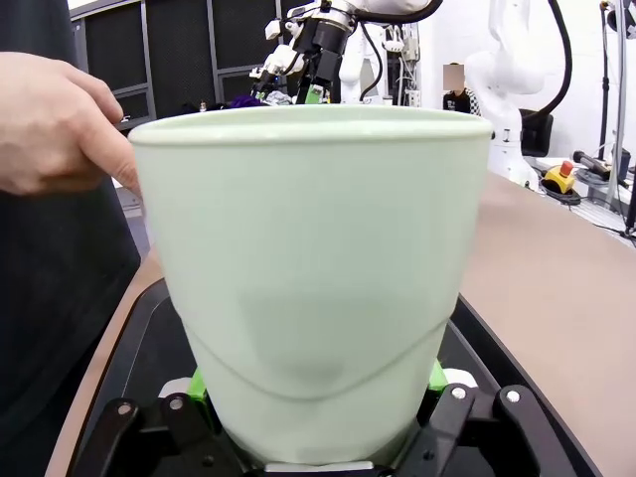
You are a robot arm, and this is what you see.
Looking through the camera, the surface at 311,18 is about 568mm away.
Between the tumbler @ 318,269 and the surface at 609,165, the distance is 1310mm.
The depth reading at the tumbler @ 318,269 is 57mm.
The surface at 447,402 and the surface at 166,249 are 83mm apart.
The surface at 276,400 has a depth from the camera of 75mm.
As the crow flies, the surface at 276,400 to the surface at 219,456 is 22mm.
